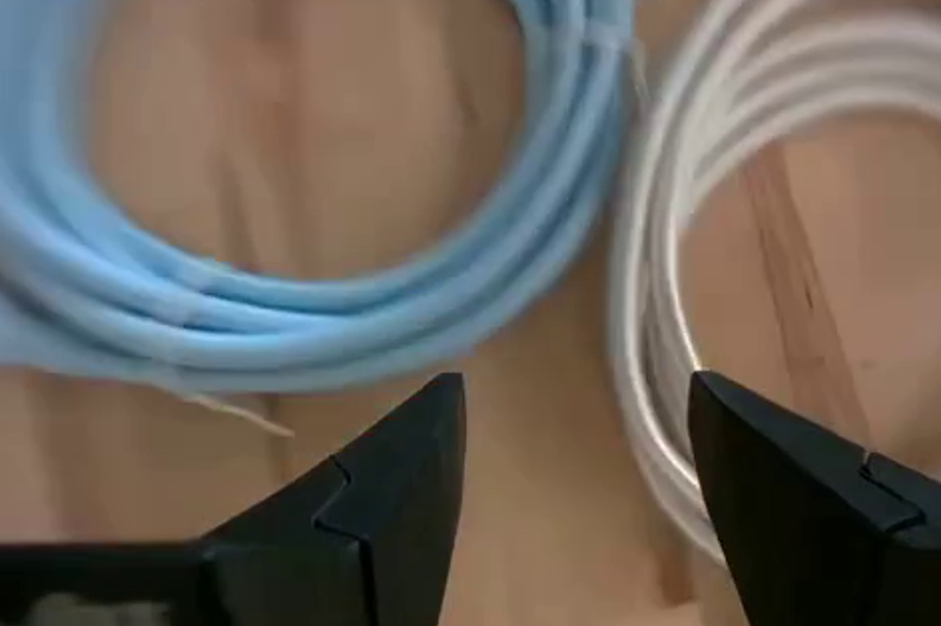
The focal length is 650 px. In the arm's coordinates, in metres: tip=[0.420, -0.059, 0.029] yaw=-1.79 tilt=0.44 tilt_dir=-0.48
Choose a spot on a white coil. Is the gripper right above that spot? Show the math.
White coil: pixel (892, 242)
Spot straight below the gripper: (552, 390)
Offset right in the image ≈ 0.090 m
Offset up in the image ≈ 0.037 m
Image right, in the arm's axes = (cos(yaw), sin(yaw)) = (cos(-1.79), sin(-1.79)) = (-0.217, -0.976)
Image up, in the arm's axes = (-sin(yaw), cos(yaw)) = (0.976, -0.217)
Move = offset right * image right + offset up * image up = 0.090 * (-0.217, -0.976) + 0.037 * (0.976, -0.217) = (0.017, -0.096) m
Goal = tip + move = (0.420, -0.059) + (0.017, -0.096) = (0.437, -0.155) m
Distance to move = sqrt(0.017^2 + (-0.096)^2) = 0.097 m
Lined up (within 0.02 m)? 0.097 >= 0.02, so no
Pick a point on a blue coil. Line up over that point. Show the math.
Blue coil: pixel (256, 202)
Spot straight below the gripper: (552, 390)
Offset right in the image ≈ -0.067 m
Offset up in the image ≈ 0.042 m
Image right, in the arm's axes = (cos(yaw), sin(yaw)) = (cos(-1.79), sin(-1.79)) = (-0.217, -0.976)
Image up, in the arm's axes = (-sin(yaw), cos(yaw)) = (0.976, -0.217)
Move = offset right * image right + offset up * image up = -0.067 * (-0.217, -0.976) + 0.042 * (0.976, -0.217) = (0.056, 0.056) m
Goal = tip + move = (0.420, -0.059) + (0.056, 0.056) = (0.476, -0.003) m
Distance to move = sqrt(0.056^2 + 0.056^2) = 0.079 m
Lined up before the move (within 0.02 m)? 0.079 >= 0.02, so no
